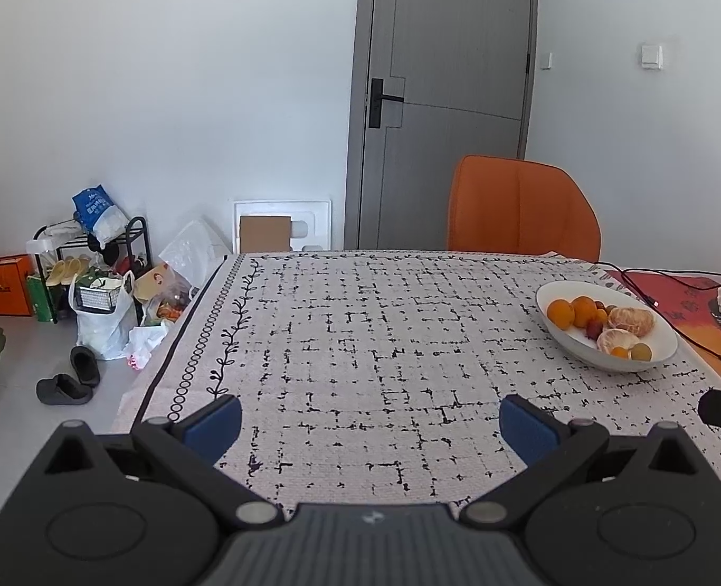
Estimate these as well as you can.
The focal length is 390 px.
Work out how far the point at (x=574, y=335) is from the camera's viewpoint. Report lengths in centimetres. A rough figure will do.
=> about 44 cm
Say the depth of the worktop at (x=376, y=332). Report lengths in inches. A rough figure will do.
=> about 17 in
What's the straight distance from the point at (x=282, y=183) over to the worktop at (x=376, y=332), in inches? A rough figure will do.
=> about 59 in
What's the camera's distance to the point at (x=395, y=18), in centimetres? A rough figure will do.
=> about 146 cm
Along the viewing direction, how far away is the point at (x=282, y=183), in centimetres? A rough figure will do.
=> about 176 cm
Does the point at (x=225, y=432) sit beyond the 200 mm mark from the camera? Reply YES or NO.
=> NO
